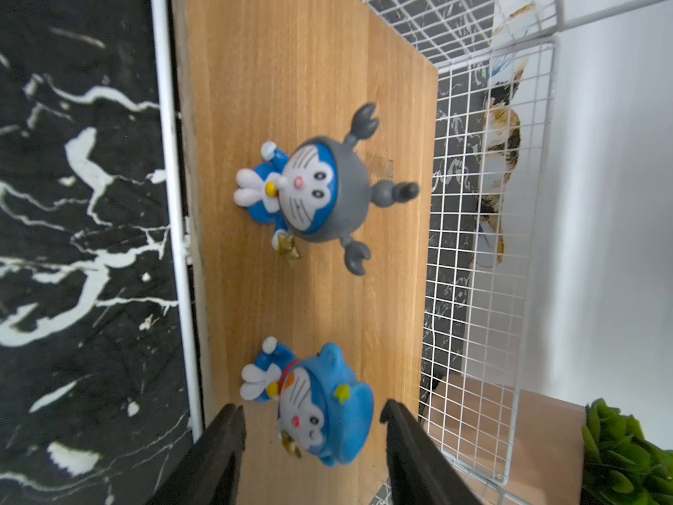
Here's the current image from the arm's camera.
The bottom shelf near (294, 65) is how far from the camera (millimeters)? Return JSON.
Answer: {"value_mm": 111}
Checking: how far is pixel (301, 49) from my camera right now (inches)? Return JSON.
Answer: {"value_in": 4.4}
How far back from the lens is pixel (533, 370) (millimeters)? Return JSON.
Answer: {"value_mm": 396}
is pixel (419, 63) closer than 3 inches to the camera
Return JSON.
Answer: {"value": false}
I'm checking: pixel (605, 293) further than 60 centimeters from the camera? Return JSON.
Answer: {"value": false}
